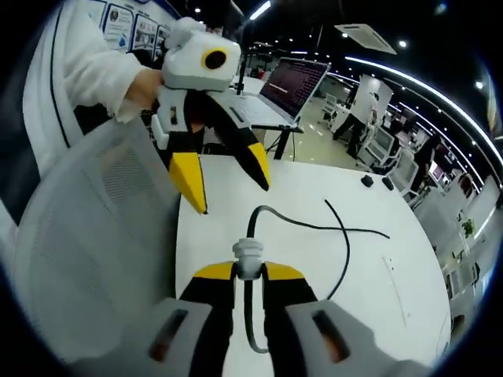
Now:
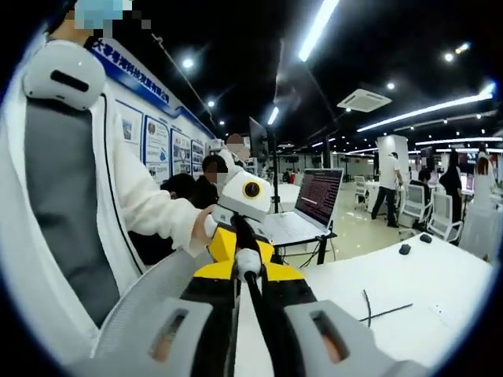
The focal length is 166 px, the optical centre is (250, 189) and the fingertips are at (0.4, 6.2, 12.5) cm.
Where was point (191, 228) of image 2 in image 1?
[126, 88]
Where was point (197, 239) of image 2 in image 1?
[132, 102]
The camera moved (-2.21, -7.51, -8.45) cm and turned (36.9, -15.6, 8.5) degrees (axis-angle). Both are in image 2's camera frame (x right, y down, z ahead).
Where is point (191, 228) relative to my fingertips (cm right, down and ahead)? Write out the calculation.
Match in image 1: (126, 88)
Lens distortion: too large to triangulate
Depth: about 31.6 cm
Right of the camera: about -12.1 cm
Down from the camera: about 8.1 cm
From the fingertips = (right, down, depth) - fingertips = (-12.1, 8.1, 31.6) - (0.4, 6.2, 12.5) = (-12.5, 1.9, 19.1) cm
If I closed now, would that point be between the fingertips? no
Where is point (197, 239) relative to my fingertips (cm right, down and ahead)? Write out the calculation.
Match in image 1: (132, 102)
Lens distortion: too large to triangulate
Depth: about 31.7 cm
Right of the camera: about -10.9 cm
Down from the camera: about 10.4 cm
From the fingertips = (right, down, depth) - fingertips = (-10.9, 10.4, 31.7) - (0.4, 6.2, 12.5) = (-11.3, 4.2, 19.2) cm
If I closed now, would that point be between the fingertips? no
